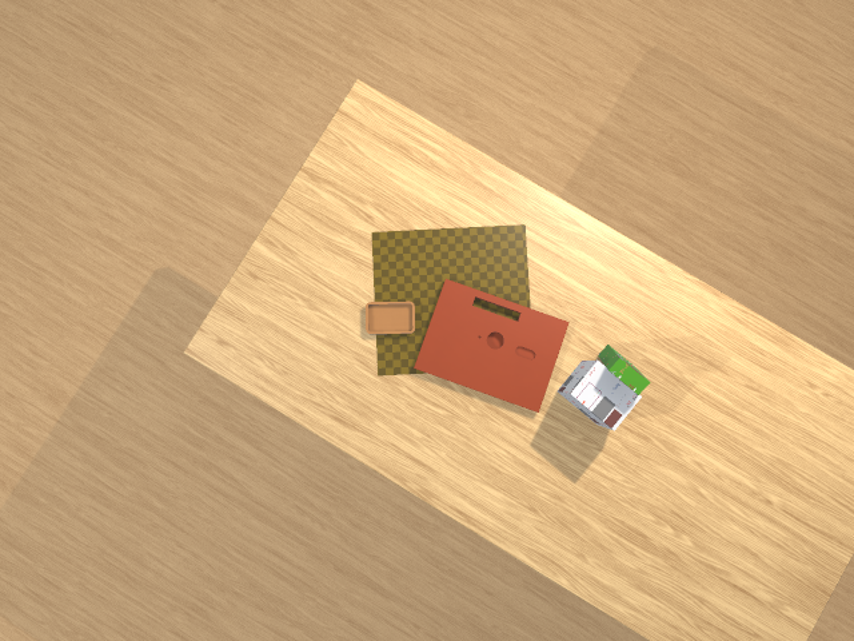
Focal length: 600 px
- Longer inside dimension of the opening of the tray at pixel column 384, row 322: 3 in
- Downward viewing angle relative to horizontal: 86°
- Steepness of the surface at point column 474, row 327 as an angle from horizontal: 0°
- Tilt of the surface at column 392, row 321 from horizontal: 0°
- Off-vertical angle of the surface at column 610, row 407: 90°
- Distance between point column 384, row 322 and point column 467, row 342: 6 in
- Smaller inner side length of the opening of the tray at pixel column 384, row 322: 2 in
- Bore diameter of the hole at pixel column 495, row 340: 1 in
